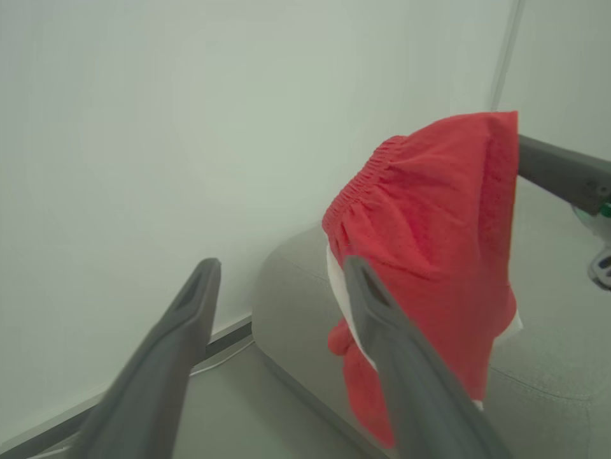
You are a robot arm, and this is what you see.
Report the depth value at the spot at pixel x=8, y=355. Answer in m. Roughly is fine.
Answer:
Approximately 0.44 m.
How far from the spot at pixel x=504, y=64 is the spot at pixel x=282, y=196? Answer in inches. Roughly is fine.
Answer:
About 40 in apart.
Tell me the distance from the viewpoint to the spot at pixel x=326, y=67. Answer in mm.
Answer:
Its depth is about 729 mm.
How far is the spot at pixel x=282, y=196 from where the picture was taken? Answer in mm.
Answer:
It's roughly 785 mm from the lens.
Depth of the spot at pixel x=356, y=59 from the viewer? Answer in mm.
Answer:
It's about 784 mm away.
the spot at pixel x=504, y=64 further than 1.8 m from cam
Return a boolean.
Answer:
false
